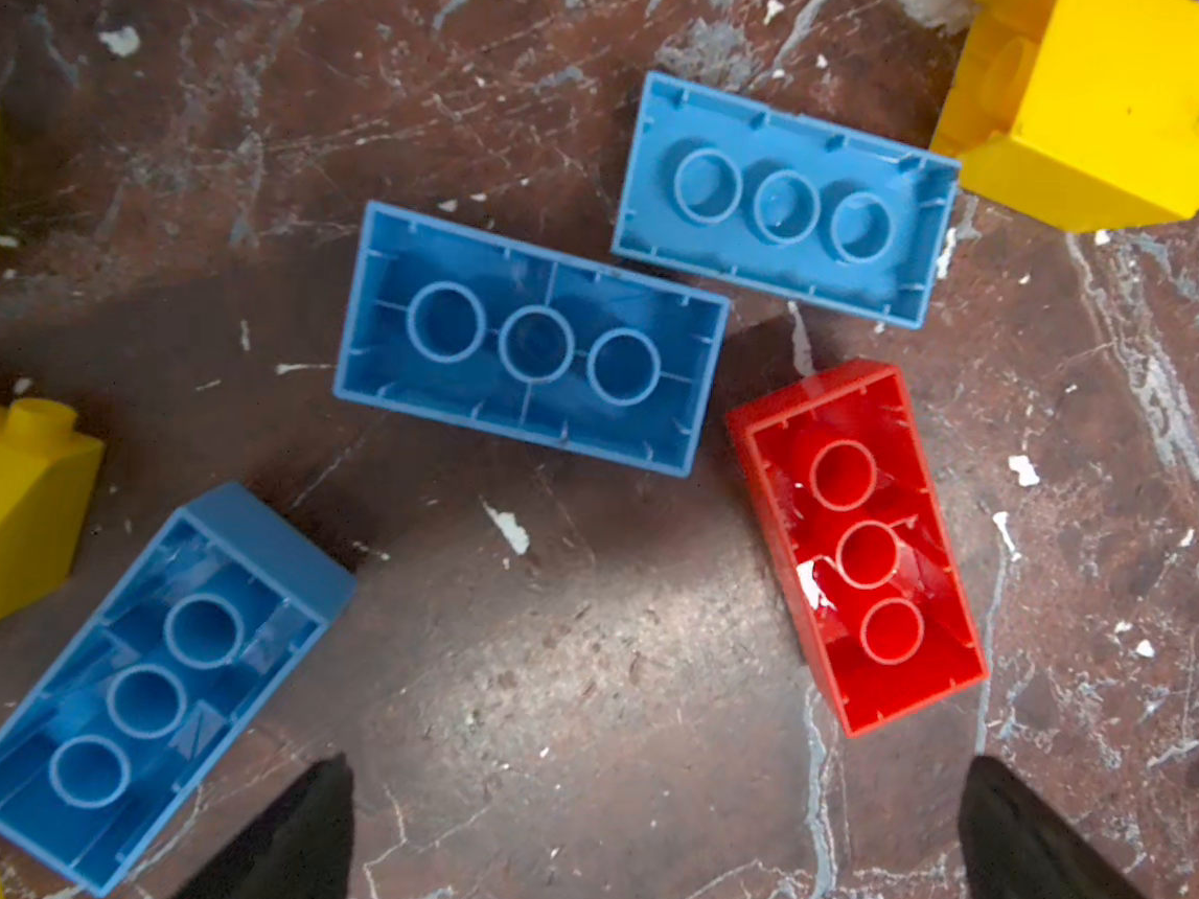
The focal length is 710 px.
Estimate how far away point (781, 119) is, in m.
0.135
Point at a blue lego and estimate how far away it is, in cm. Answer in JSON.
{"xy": [230, 594], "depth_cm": 12.6}
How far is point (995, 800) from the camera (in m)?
0.084
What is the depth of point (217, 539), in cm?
12.2
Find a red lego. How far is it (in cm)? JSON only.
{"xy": [829, 445], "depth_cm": 13.4}
